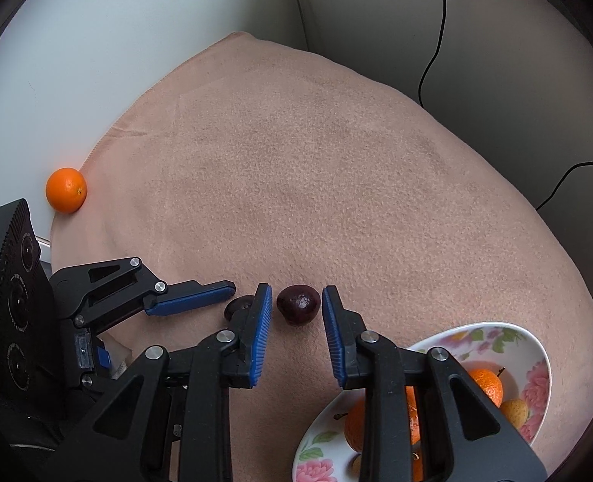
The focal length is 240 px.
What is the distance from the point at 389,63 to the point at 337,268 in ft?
1.063

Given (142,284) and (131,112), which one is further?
(131,112)

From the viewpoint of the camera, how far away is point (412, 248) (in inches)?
5.39

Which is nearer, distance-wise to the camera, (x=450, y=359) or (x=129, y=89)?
(x=450, y=359)

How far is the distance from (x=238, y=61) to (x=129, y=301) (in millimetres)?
285

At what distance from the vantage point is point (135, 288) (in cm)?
12.0

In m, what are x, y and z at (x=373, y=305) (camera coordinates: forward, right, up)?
(0.134, 0.047, -0.039)

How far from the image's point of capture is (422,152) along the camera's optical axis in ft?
0.497

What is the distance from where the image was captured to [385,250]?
5.50 inches

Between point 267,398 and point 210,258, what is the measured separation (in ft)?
0.346

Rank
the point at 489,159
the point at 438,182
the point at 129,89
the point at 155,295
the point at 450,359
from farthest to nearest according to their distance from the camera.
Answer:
the point at 489,159, the point at 129,89, the point at 438,182, the point at 155,295, the point at 450,359

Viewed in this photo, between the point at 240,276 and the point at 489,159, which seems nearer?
the point at 240,276

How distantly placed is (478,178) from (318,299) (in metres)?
0.153

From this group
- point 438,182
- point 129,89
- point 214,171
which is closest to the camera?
point 438,182

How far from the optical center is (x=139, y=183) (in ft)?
0.649

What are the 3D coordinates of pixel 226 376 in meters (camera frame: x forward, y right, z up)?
(0.066, -0.023, -0.045)

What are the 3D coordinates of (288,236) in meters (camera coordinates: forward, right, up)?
(0.155, -0.005, 0.003)

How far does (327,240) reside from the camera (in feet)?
0.488

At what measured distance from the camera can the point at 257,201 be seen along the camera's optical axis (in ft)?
0.542

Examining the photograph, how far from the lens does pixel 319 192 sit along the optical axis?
0.520ft

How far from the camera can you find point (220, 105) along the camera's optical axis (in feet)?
0.672

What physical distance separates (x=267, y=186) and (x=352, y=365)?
13.3cm

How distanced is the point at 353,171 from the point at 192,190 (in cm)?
13.0
